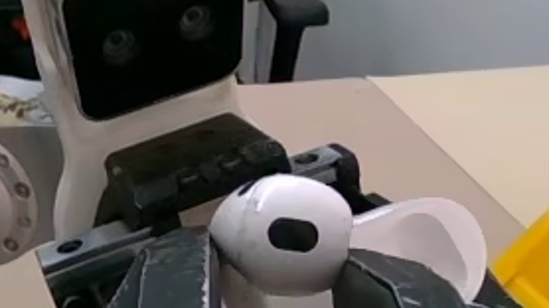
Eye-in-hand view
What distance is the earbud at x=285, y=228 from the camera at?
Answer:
Maybe 3.8 in.
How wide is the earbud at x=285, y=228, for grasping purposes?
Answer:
Just about 0.7 in.
